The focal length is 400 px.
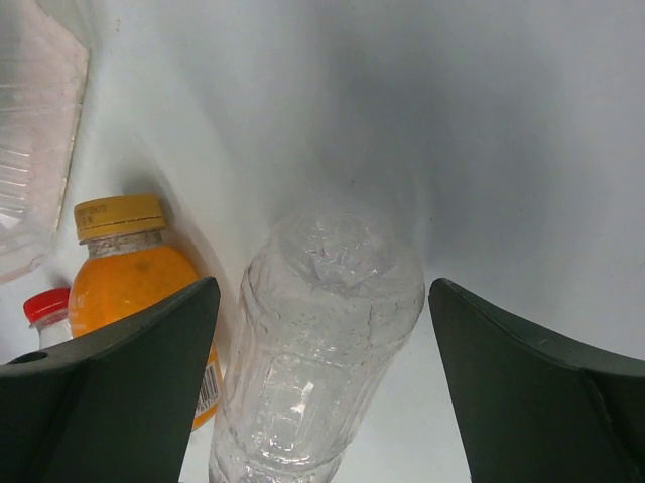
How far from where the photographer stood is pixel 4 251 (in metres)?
0.230

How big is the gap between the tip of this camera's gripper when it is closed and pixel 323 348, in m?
0.025

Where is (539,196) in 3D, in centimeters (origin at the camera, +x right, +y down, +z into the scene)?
(6.9, -1.5, 12.8)

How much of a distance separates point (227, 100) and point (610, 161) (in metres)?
0.141

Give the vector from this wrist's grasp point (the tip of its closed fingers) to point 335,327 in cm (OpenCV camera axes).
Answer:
(0.4, 1.6, 0.4)

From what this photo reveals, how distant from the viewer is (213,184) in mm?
188

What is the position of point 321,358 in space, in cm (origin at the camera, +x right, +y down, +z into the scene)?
(-0.2, 4.6, 15.6)

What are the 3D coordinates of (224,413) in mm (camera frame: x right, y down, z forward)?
(-47, 78, 181)

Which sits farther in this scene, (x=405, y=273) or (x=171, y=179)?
(x=171, y=179)

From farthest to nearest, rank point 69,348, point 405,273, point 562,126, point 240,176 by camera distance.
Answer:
point 240,176 > point 405,273 > point 562,126 > point 69,348

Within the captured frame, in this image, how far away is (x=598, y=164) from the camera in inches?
4.61

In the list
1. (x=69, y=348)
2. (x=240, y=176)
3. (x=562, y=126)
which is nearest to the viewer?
(x=69, y=348)

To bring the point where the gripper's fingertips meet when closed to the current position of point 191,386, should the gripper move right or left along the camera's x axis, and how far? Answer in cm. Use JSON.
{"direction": "left", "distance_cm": 4.1}

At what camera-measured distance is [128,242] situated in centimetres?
19.1

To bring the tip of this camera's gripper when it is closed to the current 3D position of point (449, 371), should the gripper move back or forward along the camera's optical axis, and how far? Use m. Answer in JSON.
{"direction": "back", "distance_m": 0.020}

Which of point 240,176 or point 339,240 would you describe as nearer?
point 339,240

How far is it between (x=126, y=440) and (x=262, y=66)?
0.133m

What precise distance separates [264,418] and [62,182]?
0.179 m

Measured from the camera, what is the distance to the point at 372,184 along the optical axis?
0.152 meters

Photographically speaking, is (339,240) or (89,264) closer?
(339,240)

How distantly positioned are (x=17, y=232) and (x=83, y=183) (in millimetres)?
47

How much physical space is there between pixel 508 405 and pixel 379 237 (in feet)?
0.276

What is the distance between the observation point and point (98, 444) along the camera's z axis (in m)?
0.075

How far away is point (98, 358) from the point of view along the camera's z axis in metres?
0.077

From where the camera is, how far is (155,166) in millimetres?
201

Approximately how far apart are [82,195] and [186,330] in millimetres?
170

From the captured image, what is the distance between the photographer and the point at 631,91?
108 mm
